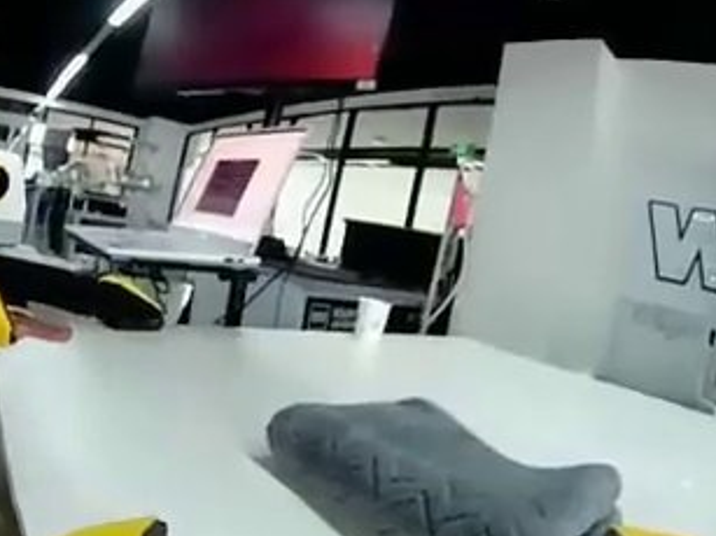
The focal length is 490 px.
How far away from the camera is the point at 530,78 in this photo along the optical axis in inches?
112.52

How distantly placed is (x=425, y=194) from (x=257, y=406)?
3.82 metres

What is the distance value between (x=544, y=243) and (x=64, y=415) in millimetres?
2710

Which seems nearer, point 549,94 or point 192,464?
point 192,464

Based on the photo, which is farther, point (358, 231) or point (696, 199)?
point (358, 231)

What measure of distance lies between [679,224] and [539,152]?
3.085ft

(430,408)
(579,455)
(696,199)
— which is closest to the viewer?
(430,408)

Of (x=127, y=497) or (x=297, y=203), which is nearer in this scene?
(x=127, y=497)

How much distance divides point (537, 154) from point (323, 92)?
7.719 feet

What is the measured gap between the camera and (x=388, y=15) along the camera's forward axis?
68.9 centimetres

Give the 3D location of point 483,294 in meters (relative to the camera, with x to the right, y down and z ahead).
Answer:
(0.763, 0.158, 2.922)

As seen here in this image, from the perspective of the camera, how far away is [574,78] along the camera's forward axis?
2.65 meters

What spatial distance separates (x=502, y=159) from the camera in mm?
2937

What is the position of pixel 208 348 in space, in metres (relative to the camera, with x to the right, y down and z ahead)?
(-0.219, 0.115, 0.692)

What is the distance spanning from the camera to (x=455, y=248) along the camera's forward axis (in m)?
2.97

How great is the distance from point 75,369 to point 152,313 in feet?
0.87

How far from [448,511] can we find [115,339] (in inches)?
20.95

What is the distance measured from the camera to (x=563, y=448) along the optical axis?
533 millimetres

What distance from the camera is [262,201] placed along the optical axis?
0.81 metres

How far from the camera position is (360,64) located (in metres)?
0.70

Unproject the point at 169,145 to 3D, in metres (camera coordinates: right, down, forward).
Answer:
(-2.360, -1.563, 5.743)

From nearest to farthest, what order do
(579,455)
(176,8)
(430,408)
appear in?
(430,408) < (579,455) < (176,8)

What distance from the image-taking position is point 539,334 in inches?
104.65
